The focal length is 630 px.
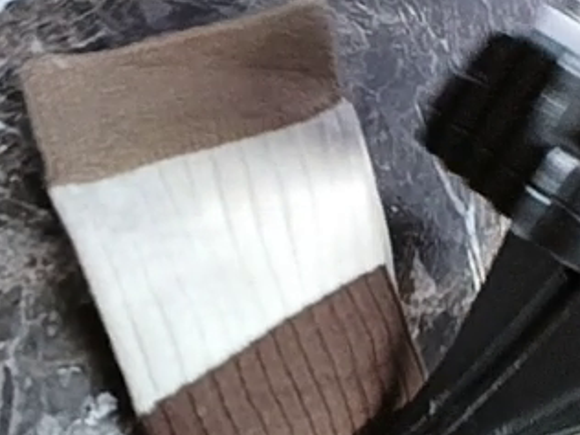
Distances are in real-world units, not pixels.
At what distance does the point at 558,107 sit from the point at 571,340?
0.236 ft

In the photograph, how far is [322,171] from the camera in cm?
15.4

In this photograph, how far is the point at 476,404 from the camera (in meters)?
0.138

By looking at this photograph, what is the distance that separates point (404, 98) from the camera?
210 mm

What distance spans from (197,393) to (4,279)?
0.149 ft

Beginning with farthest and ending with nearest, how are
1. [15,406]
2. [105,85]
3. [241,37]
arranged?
1. [241,37]
2. [105,85]
3. [15,406]

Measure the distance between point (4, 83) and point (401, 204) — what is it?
12.3cm

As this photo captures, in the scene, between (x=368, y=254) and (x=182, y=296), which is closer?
(x=182, y=296)

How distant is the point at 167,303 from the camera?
124mm

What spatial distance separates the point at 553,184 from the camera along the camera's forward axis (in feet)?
0.249

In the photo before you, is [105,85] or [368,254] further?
[368,254]

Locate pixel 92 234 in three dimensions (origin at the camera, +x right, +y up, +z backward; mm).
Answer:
(-38, -3, -118)

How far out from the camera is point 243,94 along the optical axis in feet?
0.473

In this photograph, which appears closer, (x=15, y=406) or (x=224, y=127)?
(x=15, y=406)

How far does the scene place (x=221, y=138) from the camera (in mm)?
139

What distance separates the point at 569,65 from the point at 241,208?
0.267 feet

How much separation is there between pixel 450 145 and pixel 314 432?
0.081 m

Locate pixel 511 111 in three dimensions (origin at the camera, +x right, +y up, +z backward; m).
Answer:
(0.029, 0.014, -0.079)

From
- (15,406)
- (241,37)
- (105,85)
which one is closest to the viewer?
(15,406)

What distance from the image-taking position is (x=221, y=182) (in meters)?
0.137

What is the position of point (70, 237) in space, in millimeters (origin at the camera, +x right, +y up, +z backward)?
(-43, -4, -119)

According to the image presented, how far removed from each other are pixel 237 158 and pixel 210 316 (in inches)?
1.40

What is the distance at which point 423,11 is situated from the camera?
0.235 m
